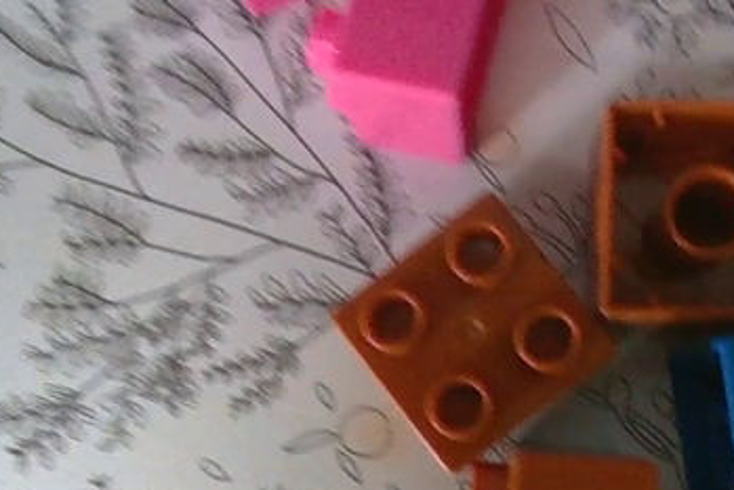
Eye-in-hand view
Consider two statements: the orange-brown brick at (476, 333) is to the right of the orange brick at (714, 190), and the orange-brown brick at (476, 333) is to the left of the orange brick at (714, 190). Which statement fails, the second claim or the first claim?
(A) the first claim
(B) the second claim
(A)
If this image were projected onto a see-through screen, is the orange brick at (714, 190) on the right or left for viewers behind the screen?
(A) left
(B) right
(A)
